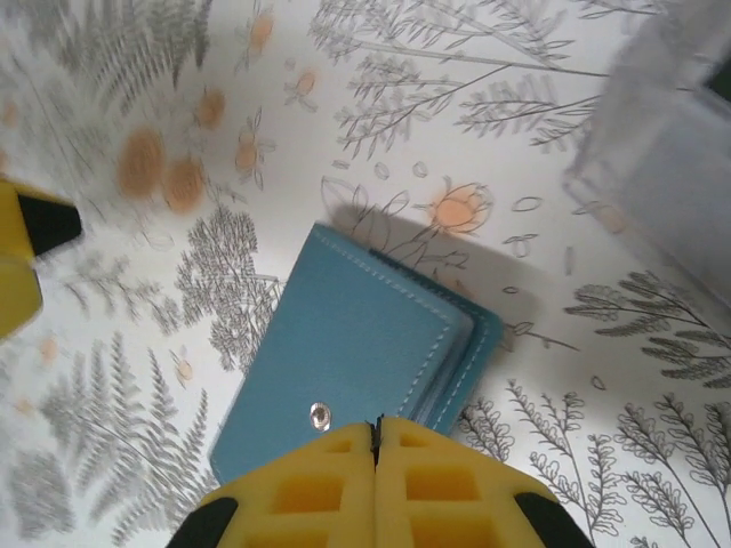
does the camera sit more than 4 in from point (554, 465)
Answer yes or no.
Yes
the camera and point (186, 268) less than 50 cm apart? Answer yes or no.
Yes
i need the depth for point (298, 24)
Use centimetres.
19.5 cm
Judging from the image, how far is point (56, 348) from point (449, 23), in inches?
10.9 in
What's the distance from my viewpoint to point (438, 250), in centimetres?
15.3 cm
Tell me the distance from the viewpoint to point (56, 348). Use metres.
0.266 m
